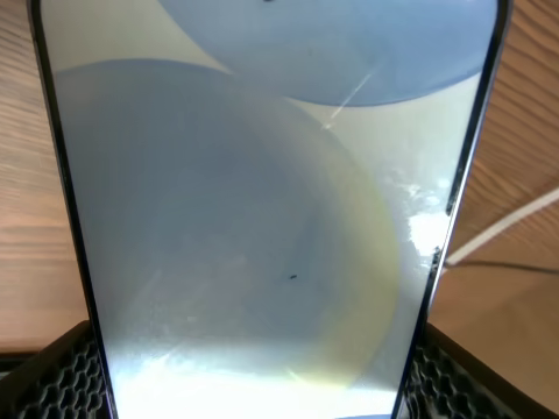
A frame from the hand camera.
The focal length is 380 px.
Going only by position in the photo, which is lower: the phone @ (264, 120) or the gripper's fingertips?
The gripper's fingertips.
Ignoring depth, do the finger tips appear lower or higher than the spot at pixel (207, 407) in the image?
Higher.
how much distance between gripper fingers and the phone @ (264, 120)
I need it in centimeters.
5.8 cm.
